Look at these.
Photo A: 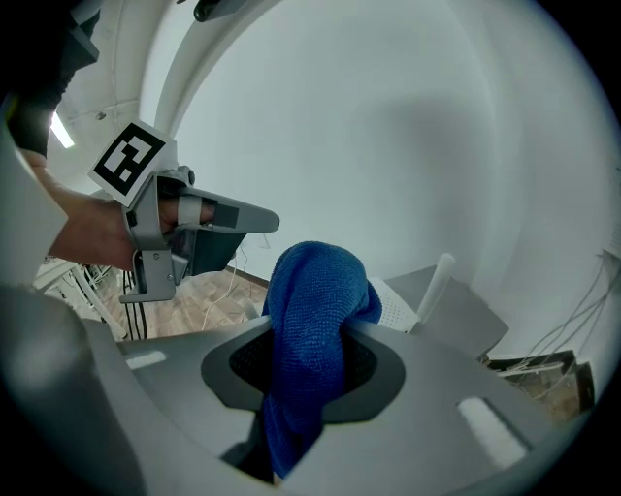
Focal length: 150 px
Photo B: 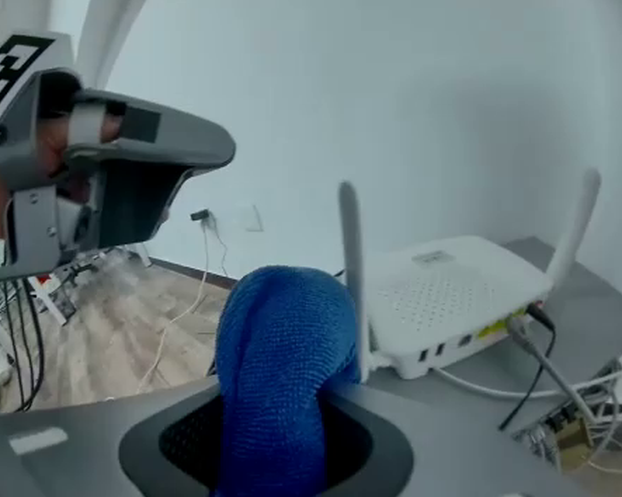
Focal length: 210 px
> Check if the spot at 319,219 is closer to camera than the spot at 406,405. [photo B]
No
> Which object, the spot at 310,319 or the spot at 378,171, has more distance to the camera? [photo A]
spot at 378,171
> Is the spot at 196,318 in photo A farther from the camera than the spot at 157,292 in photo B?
No
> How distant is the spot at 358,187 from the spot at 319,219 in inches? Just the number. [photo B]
5.3
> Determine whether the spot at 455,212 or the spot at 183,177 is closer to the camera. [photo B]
spot at 183,177
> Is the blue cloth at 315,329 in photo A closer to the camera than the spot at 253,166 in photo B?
Yes
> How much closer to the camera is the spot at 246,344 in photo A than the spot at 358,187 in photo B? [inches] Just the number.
15.8
